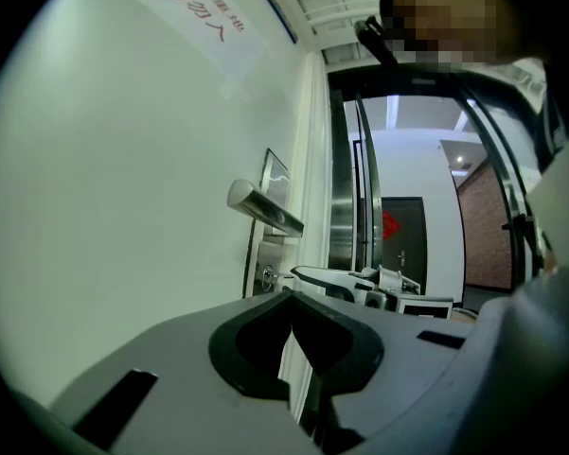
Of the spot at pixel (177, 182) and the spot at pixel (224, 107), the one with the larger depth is the spot at pixel (224, 107).
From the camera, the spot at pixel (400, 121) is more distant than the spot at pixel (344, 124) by 209.3 centimetres.
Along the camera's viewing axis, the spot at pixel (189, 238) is 12.1 centimetres out.
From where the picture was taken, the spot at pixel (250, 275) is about 18.6 centimetres away.
